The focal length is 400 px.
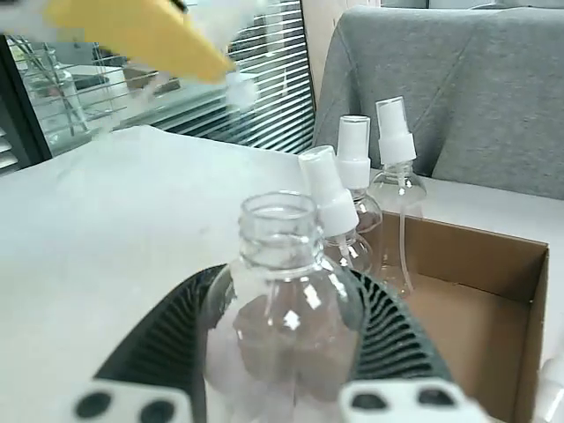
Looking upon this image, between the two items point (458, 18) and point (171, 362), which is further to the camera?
point (458, 18)

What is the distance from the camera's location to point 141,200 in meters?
0.492

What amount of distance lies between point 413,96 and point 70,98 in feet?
2.013

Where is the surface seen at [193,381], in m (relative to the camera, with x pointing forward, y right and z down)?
(0.083, -0.020, 0.035)

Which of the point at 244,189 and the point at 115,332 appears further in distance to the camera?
the point at 244,189

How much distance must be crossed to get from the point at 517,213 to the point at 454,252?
14.9 cm

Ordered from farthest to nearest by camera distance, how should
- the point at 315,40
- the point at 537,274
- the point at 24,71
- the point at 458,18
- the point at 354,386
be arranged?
the point at 315,40 > the point at 24,71 > the point at 458,18 > the point at 537,274 > the point at 354,386

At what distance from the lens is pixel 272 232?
0.323 feet

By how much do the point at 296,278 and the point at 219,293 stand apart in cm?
2.2

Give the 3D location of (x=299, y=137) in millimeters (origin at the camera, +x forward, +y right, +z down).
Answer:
(1278, 25, -242)

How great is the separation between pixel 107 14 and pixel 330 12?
1162mm

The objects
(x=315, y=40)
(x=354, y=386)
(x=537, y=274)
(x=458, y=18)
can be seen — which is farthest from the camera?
(x=315, y=40)

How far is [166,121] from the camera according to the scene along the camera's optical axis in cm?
90.3

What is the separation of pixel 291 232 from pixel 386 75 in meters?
0.412

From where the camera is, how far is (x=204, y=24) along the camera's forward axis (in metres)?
0.151

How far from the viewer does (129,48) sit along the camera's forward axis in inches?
5.16

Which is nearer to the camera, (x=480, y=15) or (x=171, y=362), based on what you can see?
(x=171, y=362)

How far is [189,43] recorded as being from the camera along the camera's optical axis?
0.452 feet

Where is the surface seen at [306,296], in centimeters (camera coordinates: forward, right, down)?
(10.1, 0.4, 2.1)

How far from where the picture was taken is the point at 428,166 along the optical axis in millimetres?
484

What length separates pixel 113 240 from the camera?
0.416 meters

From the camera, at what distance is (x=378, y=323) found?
9.8cm

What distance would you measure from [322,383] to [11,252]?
16.70 inches
